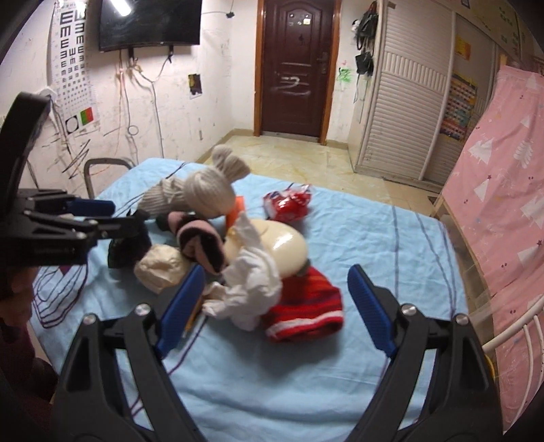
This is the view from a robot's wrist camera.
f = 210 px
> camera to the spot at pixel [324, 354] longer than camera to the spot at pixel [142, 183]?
nope
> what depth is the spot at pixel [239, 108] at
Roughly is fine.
roughly 2273 millimeters
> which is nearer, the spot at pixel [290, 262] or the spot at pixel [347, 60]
the spot at pixel [290, 262]
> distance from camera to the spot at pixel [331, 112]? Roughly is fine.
roughly 2131 millimeters
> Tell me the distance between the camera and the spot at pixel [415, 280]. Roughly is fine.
roughly 190 millimeters
